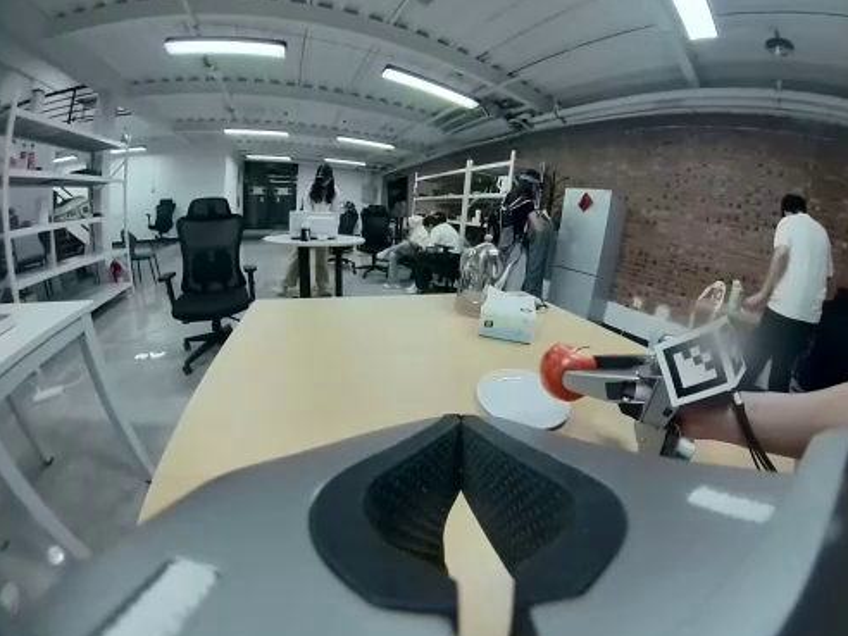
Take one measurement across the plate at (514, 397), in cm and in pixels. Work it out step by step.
True size ≈ 15.0 cm
Edge pixels: (477, 384), (569, 409)
Size in the image = √((569 − 477)² + (409 − 384)²) = 95 px
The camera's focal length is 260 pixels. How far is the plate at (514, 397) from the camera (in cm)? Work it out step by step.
Depth = focal length × true size / size in the image = 260 × 15.0 / 95 = 41.1 cm
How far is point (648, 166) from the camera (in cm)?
219.4
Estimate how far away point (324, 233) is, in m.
2.160
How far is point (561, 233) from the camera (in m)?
2.595
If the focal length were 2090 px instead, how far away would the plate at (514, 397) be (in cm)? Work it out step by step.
Depth = focal length × true size / size in the image = 2090 × 15.0 / 95 = 330.0 cm
